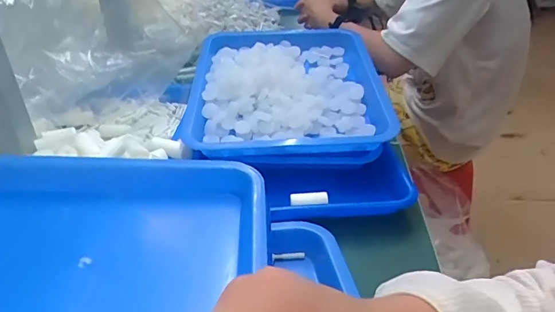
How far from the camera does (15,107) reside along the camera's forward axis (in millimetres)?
447

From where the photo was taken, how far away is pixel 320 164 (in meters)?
0.520

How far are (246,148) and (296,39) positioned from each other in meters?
0.269

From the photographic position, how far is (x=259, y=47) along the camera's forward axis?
676 millimetres

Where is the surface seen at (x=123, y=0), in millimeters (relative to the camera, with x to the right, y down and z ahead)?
(-230, -232, 649)

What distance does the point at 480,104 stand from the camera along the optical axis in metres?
1.014

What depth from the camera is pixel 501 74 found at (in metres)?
0.953

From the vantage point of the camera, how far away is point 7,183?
0.386 meters

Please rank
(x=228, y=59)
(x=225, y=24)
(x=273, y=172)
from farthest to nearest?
1. (x=225, y=24)
2. (x=228, y=59)
3. (x=273, y=172)

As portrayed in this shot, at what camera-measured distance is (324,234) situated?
41.5cm

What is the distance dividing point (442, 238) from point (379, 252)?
671mm

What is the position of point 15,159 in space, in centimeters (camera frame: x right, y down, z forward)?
(-24.1, 0.3, 40.0)

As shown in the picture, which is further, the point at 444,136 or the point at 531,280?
the point at 444,136

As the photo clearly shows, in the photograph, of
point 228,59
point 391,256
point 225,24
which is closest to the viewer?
point 391,256

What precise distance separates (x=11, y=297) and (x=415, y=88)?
3.065ft

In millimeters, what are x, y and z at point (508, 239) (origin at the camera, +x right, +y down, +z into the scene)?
(837, 302, 1571)

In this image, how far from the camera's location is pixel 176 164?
417 millimetres

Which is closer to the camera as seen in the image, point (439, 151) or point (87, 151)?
point (87, 151)

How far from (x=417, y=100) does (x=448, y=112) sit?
7.6 centimetres

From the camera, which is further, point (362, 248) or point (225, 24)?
point (225, 24)

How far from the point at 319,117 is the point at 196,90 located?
0.585 ft

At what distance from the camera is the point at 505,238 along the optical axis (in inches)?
61.74

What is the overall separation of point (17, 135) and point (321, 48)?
0.445 m
